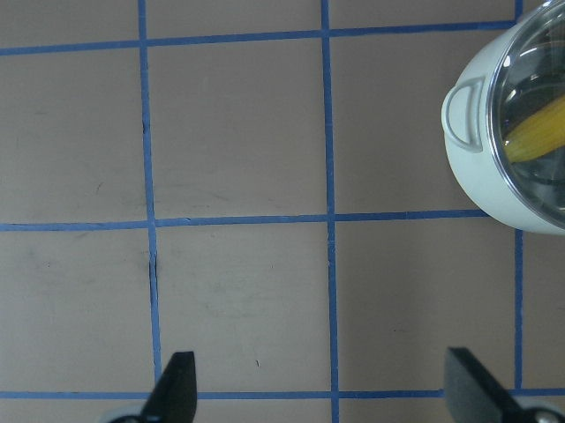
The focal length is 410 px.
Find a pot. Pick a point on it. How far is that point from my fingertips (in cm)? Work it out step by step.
Where the fingertips would meet: at (316, 359), depth: about 16.0 cm
Pot: at (477, 167), depth: about 42.3 cm
Forward = object depth - fingertip depth = 42.3 - 16.0 = 26.3 cm
Right of the fingertips: about 18.6 cm
Down from the fingertips: about -10.3 cm
Total distance = sqrt(forward^2 + right^2 + down^2) = sqrt(26.3^2 + 18.6^2 + (-10.3)^2) = 33.8 cm
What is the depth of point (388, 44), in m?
0.518
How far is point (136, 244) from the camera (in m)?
0.547
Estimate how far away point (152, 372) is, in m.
0.553
